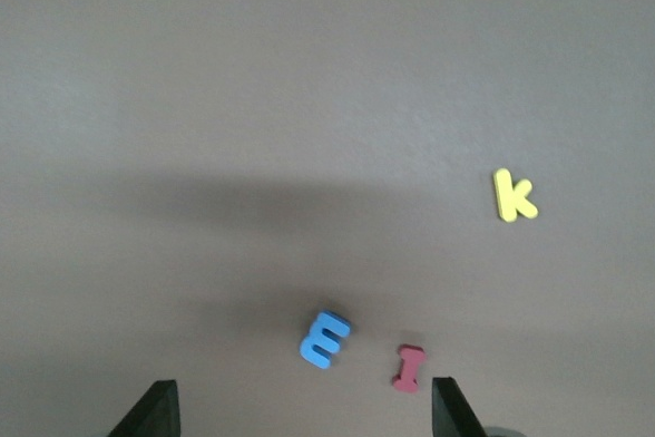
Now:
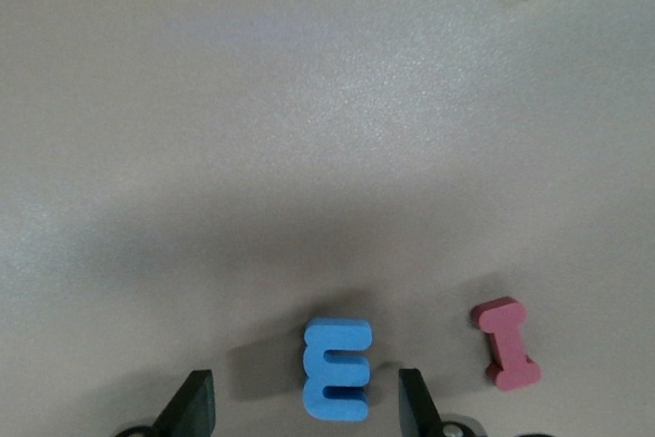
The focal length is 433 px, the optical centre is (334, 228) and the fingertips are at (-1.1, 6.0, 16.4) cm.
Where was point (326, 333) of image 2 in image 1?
[328, 320]
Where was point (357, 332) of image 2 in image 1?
[342, 327]
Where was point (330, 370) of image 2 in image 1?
[321, 337]
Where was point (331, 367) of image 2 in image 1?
[322, 336]
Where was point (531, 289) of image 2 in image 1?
[434, 349]
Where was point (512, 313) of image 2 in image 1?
[419, 356]
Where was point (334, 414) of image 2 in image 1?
[311, 358]
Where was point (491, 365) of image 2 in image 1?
[396, 375]
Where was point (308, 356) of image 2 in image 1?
[314, 325]
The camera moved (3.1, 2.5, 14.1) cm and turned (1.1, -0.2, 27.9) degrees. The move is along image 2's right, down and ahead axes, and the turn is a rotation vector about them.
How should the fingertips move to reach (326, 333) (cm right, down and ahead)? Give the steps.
In image 1: (328, 320)
Lens distortion: small
Corrected for the turn = (328, 320) rotated by (-1.1, 0.2, -27.9) degrees = (375, 320)
Shift in x = 375 - 326 = 49 px
Pixels from centre = 375 - 334 = 41 px
Depth = (focal length * move right - pixels from centre * move ahead) / shift = (433 * 3.1 - 41 * 14.1) / 49 = (1342.3 - 578.1) / 49 = 764.2 / 49 = 15.6 cm
Right of the camera = (x - centre x) * depth / focal length = (326 - 334) * 15.6 / 433 = -0.3 cm
Down from the camera = (y - centre y) * depth / focal length = (333 - 228) * 15.6 / 433 = 3.8 cm
Offset = (right, down, depth) - fingertips = (-0.3, 3.8, 15.6) - (-1.1, 6.0, 16.4) = (0.8, -2.2, -0.8) cm
Would the fingertips close on that exact spot? no
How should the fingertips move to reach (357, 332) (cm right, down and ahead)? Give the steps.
In image 1: (342, 327)
Lens distortion: small
Corrected for the turn = (342, 327) rotated by (-1.1, 0.2, -27.9) degrees = (391, 320)
Shift in x = 391 - 357 = 34 px
Pixels from centre = 391 - 334 = 57 px
Depth = (focal length * move right - pixels from centre * move ahead) / shift = (433 * 3.1 - 57 * 14.1) / 34 = (1342.3 - 803.7) / 34 = 538.6 / 34 = 15.8 cm
Right of the camera = (x - centre x) * depth / focal length = (357 - 334) * 15.8 / 433 = 0.8 cm
Down from the camera = (y - centre y) * depth / focal length = (332 - 228) * 15.8 / 433 = 3.8 cm
Offset = (right, down, depth) - fingertips = (0.8, 3.8, 15.8) - (-1.1, 6.0, 16.4) = (1.9, -2.2, -0.6) cm
Would the fingertips close on that exact spot? no
